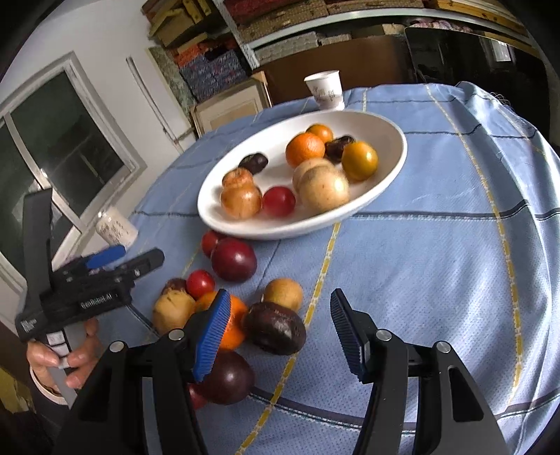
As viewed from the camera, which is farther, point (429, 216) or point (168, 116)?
point (168, 116)

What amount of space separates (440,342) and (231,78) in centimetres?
166.0

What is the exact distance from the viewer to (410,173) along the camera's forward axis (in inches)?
7.63

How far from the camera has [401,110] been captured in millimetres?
295

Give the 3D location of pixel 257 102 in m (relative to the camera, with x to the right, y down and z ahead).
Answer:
(-0.151, -0.843, 1.137)

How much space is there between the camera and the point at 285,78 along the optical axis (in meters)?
1.03

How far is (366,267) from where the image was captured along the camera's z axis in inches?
6.01

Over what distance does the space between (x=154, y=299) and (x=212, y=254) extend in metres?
0.12

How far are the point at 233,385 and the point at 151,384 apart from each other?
0.388 feet

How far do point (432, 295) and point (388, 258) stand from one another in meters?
0.04

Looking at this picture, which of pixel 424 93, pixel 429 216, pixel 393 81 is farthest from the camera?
pixel 393 81

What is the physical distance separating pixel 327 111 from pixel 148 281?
1.198 feet

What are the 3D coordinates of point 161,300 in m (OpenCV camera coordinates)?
(-0.098, 0.050, 0.152)

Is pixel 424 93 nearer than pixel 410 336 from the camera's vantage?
No

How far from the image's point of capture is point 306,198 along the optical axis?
16.8cm

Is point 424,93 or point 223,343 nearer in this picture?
point 223,343

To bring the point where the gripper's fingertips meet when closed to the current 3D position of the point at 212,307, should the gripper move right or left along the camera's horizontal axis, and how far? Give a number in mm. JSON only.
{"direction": "left", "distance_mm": 35}

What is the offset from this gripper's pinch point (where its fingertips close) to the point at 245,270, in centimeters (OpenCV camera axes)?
(-3.0, -1.1, 4.4)

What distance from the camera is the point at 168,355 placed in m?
0.06

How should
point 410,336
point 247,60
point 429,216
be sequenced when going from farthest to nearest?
point 247,60 > point 429,216 > point 410,336

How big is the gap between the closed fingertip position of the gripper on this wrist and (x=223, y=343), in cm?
5.4

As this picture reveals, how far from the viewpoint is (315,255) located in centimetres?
17.8

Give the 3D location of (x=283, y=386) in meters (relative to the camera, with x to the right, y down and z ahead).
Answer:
(0.001, 0.098, 0.119)

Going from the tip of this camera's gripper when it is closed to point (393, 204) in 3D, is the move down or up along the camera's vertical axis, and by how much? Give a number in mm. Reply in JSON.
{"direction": "up", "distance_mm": 68}

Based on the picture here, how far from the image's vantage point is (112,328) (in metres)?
0.22

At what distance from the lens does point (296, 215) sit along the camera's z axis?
0.662 feet

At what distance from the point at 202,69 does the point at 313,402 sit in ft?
5.94
